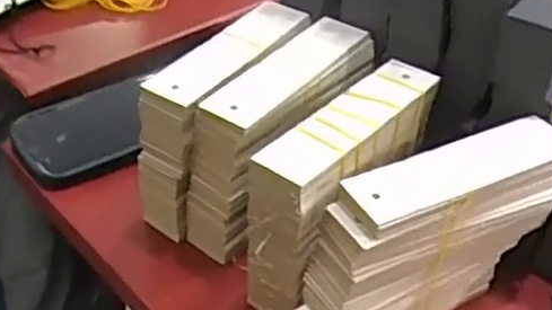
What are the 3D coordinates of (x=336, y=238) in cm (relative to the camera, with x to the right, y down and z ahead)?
(2.9, 4.0, 35.2)

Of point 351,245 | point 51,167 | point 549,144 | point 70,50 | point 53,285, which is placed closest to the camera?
point 351,245

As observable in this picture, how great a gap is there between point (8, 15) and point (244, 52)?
1.091ft

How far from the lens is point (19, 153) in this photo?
0.51 meters

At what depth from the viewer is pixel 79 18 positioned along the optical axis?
2.243 ft

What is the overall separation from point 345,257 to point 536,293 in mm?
150

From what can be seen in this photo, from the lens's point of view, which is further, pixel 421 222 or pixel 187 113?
pixel 187 113

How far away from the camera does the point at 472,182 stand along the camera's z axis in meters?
0.36

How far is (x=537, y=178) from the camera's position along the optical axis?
0.38 m

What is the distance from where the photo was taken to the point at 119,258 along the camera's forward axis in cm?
44.8

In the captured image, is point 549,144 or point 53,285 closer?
point 549,144

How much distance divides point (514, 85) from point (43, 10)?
0.46 m

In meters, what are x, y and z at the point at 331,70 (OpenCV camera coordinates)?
(0.032, -0.049, 0.429)

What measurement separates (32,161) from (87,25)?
21.4cm

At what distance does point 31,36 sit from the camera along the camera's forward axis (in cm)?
65.0

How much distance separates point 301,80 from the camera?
412 mm

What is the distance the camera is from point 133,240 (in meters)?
0.47

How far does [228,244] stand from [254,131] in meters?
0.08

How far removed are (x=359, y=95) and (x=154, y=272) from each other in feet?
0.53

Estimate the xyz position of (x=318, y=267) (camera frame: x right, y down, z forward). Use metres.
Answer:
(0.022, 0.057, 0.372)

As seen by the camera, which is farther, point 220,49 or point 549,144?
point 220,49

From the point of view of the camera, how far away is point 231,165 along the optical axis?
0.39 m

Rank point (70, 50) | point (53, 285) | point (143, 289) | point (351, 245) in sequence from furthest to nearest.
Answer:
1. point (53, 285)
2. point (70, 50)
3. point (143, 289)
4. point (351, 245)
